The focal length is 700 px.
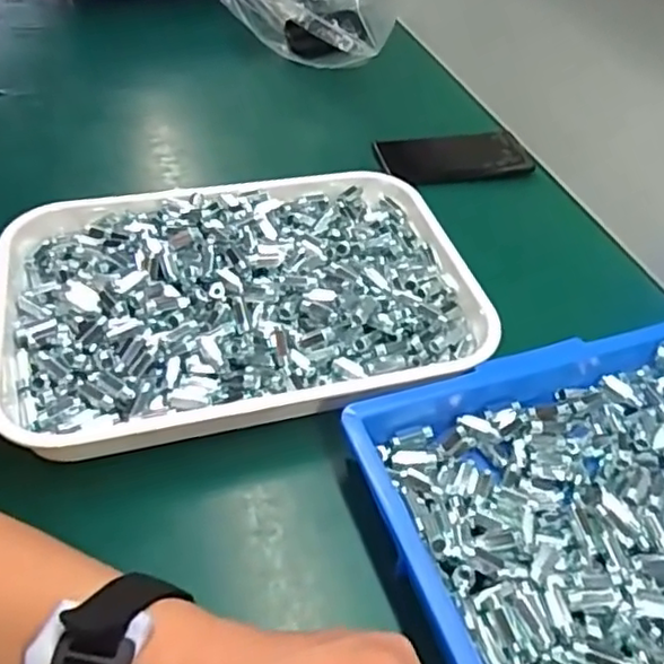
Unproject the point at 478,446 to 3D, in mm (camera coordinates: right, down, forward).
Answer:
(97, 72, 478)

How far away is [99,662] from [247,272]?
10.80 inches

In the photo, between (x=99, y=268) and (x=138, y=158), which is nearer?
(x=99, y=268)

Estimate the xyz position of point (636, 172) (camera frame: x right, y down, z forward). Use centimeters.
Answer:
(37.4, -19.8, 83.2)

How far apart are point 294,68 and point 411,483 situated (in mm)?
582

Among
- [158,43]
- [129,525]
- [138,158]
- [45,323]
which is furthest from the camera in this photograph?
[158,43]

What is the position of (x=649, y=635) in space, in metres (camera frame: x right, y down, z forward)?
(0.166, 0.154, 0.392)

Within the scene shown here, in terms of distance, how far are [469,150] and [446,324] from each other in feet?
0.920

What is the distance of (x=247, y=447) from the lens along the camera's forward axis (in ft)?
1.569

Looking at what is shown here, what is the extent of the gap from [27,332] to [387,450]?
25.6cm

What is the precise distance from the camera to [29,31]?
88.9 centimetres

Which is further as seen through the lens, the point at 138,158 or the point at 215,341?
the point at 138,158

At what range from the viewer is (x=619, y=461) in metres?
0.470

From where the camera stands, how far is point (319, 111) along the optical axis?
0.812 m

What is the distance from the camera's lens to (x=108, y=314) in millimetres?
493

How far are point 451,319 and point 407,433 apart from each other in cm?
10.2

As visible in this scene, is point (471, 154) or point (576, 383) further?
point (471, 154)

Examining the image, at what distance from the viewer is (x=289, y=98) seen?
813 mm

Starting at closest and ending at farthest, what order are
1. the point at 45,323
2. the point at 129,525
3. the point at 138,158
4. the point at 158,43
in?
the point at 129,525 < the point at 45,323 < the point at 138,158 < the point at 158,43

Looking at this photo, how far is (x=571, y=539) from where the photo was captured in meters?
0.439

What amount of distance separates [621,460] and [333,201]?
30.2 centimetres

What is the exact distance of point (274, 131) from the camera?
2.632 feet

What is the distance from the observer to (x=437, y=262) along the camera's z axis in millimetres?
562
